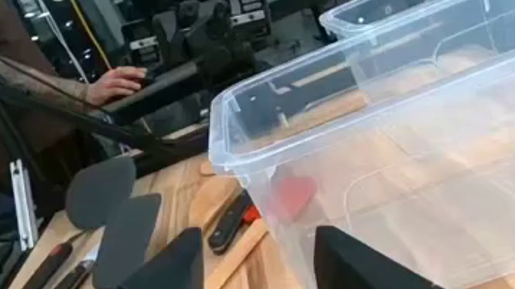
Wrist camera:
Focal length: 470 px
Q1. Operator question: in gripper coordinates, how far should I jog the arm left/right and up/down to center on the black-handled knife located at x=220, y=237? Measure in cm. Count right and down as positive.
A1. (-1.1, 18.0)

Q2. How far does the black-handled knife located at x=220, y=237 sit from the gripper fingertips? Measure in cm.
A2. 36.4

